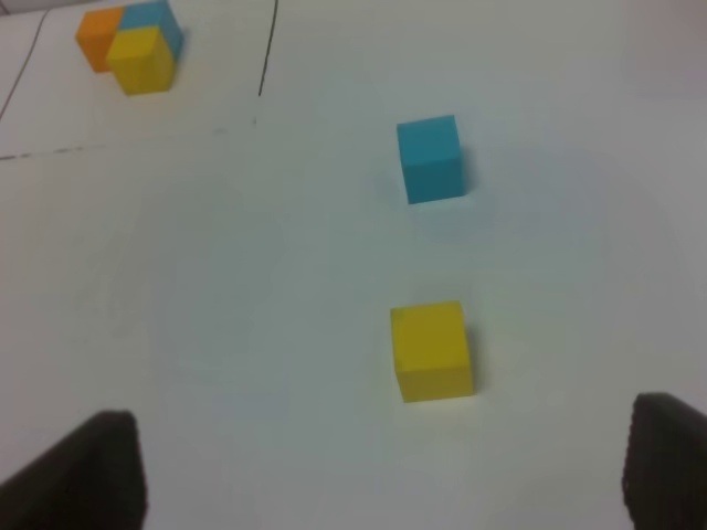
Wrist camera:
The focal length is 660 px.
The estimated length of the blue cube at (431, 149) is 2.1 inches.
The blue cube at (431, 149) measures 1.5 inches across.
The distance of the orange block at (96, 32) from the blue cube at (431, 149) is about 12.8 inches.
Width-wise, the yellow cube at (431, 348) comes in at 1.5 inches.
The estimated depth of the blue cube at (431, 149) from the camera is 16.8 inches.
